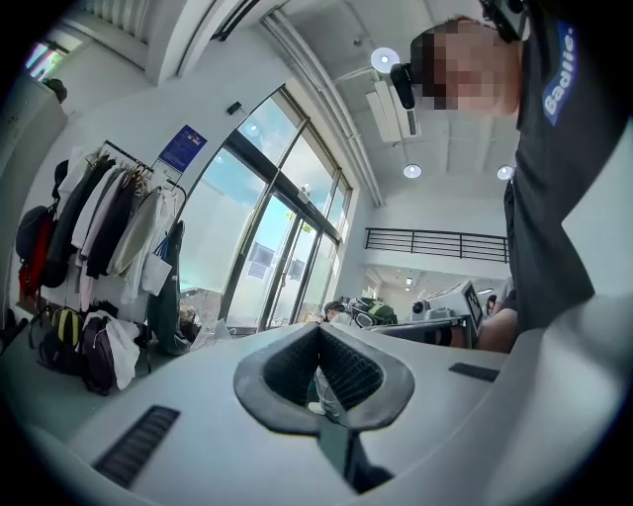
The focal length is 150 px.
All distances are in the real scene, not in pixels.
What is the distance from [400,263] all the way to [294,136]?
4.121m

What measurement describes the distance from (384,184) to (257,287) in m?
5.334

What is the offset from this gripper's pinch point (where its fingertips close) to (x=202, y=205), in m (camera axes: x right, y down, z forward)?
(-1.398, -0.594, 1.409)

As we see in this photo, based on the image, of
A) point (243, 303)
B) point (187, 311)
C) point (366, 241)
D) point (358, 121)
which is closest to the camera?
point (187, 311)

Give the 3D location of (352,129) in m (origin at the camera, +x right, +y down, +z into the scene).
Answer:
(0.815, -2.743, 2.845)

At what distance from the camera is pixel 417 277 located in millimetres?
4179

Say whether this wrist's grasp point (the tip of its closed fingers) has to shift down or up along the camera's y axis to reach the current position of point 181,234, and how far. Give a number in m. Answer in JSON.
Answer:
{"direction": "up", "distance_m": 0.176}

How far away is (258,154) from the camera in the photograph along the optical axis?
6.278 ft

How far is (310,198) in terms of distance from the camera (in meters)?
3.040

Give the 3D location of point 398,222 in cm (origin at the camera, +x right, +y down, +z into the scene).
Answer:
(256.8, -84.6, 437.0)

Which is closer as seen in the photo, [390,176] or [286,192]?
[286,192]

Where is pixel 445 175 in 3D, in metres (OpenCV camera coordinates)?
(4.252, -2.458, 3.747)

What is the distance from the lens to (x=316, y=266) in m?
3.354

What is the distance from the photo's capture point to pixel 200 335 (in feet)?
4.131

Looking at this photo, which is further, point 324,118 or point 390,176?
point 390,176

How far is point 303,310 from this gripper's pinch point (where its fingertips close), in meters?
3.265

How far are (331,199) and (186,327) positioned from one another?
3.687 m

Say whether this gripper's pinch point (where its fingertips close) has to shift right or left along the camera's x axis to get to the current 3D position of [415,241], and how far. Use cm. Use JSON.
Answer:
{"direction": "right", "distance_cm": 288.4}

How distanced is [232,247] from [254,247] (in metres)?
0.326

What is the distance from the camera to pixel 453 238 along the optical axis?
3331mm

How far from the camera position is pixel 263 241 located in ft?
7.400

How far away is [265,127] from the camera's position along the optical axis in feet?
6.622

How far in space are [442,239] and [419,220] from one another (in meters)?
0.882

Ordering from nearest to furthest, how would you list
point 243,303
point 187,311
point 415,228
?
point 187,311, point 243,303, point 415,228

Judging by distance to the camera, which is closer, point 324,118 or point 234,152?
point 234,152

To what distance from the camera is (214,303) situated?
67.21 inches

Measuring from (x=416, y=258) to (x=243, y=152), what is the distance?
4.634 m
